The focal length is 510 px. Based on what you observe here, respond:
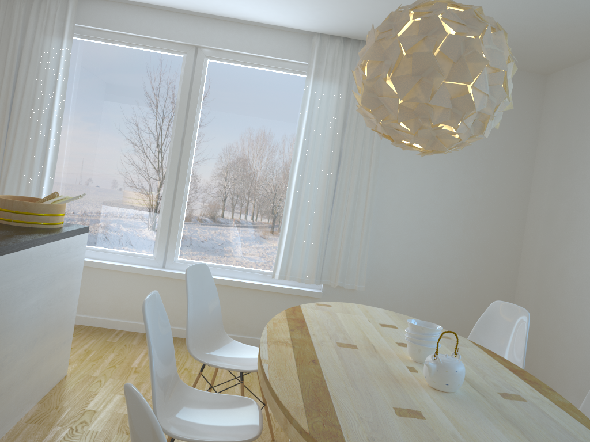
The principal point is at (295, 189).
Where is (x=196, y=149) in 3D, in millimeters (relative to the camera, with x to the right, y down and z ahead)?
(-850, -340, 4385)

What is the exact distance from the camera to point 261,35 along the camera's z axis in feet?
14.2

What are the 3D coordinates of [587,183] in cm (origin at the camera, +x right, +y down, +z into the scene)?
(214, -4, 373)

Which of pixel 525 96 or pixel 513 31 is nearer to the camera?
pixel 513 31

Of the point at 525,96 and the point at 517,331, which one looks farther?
the point at 525,96

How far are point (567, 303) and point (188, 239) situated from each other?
3021mm

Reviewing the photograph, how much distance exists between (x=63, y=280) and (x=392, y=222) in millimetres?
2643

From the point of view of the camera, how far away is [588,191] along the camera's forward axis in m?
3.70

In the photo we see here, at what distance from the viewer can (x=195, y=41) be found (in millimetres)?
4289

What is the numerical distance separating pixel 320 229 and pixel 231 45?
1.72m

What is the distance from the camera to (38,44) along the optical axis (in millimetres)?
4136

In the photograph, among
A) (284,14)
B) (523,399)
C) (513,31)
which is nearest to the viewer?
(523,399)

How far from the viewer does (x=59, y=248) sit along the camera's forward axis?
2790 millimetres

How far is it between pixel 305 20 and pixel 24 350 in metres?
2.95

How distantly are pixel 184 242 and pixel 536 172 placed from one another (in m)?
3.11

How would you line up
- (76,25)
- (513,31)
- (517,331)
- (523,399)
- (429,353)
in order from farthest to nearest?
(76,25) > (513,31) > (517,331) > (429,353) > (523,399)

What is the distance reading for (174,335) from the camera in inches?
169

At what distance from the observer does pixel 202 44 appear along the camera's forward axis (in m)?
4.29

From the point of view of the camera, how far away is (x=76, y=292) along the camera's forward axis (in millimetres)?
3184

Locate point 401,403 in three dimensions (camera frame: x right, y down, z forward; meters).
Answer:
(0.35, 0.70, 1.67)

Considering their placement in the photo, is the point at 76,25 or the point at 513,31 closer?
the point at 513,31

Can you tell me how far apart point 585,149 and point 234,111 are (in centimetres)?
278

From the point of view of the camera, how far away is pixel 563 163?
13.3 ft
